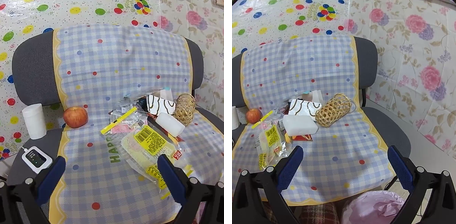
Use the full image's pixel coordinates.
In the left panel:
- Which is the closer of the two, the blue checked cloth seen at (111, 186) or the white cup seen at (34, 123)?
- the blue checked cloth
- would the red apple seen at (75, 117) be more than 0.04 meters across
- yes
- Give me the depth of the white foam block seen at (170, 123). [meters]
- 0.257 meters
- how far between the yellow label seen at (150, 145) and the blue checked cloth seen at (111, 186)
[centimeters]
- 12.2 centimeters
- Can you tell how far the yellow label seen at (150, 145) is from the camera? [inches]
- 9.6 inches
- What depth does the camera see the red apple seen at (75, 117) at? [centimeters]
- 34.7 centimeters
